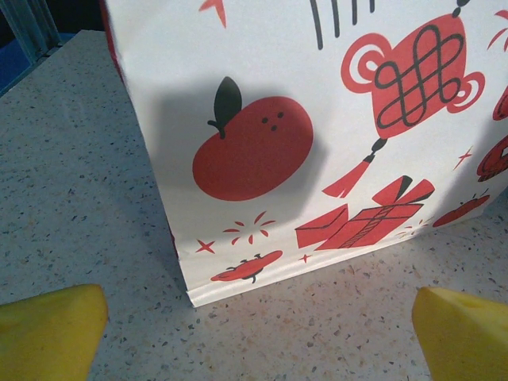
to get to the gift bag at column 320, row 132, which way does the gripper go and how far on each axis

19 millimeters right, 44 millimeters up and 28 millimeters forward

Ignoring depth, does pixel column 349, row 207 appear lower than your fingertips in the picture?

no

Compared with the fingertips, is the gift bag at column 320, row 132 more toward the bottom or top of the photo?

top

